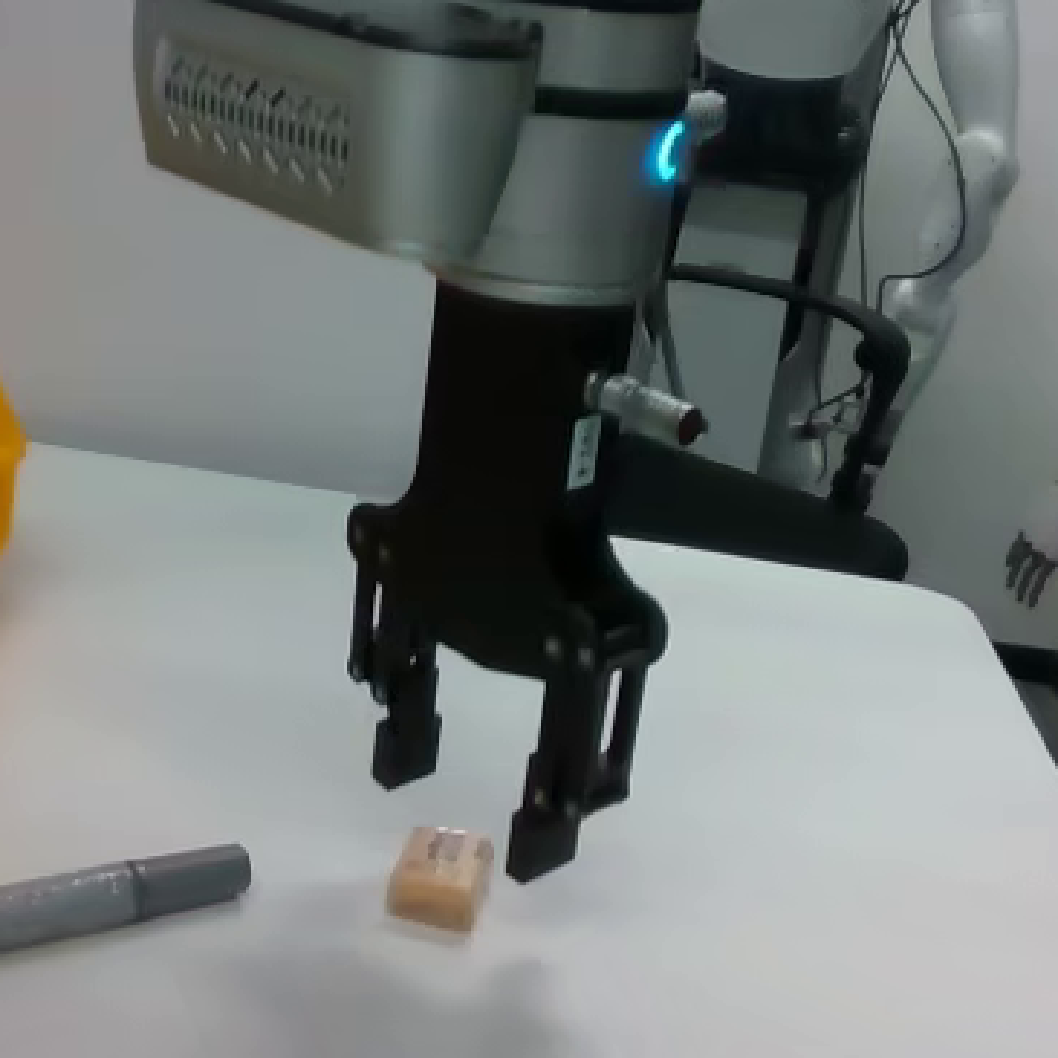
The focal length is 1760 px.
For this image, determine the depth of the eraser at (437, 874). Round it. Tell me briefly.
Close to 46 centimeters.

